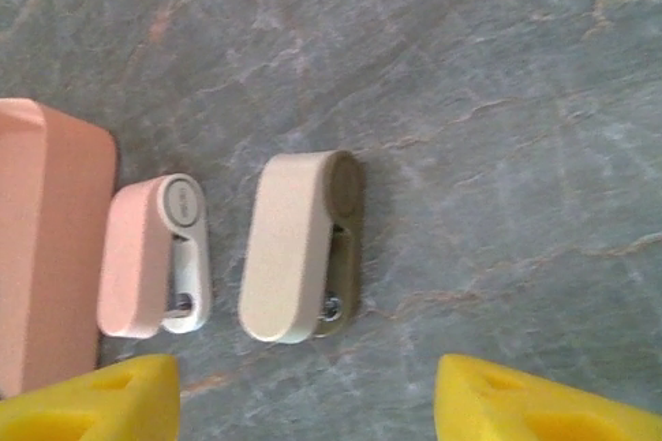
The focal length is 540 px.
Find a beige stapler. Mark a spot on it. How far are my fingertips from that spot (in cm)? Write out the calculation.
Where the fingertips would meet: at (307, 380), depth ≈ 9.3 cm
Beige stapler: at (302, 279), depth ≈ 16.3 cm
Ahead = object depth - fingertip depth = 16.3 - 9.3 = 7.0 cm
Right of the fingertips ≈ -0.1 cm
Down from the fingertips ≈ -0.5 cm
Straight-line distance = √(ahead² + right² + down²) = √(7.0² + (-0.1)² + (-0.5)²) = 7.0 cm
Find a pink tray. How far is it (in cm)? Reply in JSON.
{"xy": [7, 191], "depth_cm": 31.2}
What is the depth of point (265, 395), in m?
0.21
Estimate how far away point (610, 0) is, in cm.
16.0
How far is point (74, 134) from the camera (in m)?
0.25
